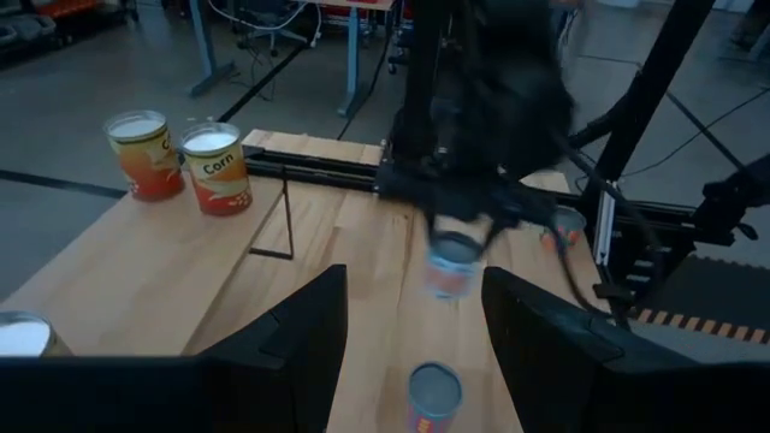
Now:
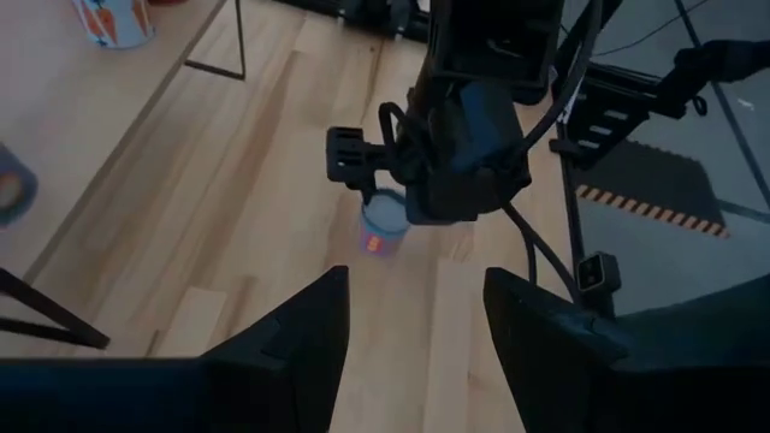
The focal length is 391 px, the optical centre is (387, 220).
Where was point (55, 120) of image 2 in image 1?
[130, 335]
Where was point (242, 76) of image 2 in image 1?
[291, 256]
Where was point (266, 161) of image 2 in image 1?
hidden
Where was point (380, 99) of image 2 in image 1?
[417, 263]
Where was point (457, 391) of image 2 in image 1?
out of view
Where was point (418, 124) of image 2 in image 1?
moved
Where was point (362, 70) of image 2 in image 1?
[398, 237]
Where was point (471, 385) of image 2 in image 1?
out of view
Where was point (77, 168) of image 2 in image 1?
hidden
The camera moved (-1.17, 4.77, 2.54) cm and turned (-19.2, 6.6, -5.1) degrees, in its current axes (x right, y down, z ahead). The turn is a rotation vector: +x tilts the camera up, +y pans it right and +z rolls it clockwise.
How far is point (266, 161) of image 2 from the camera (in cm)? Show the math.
Same point in image 1: hidden, so can't triangulate
Estimated depth ≈ 52.3 cm
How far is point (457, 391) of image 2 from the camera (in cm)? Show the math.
Same point in image 1: out of view, so can't triangulate
Estimated depth ≈ 42.9 cm
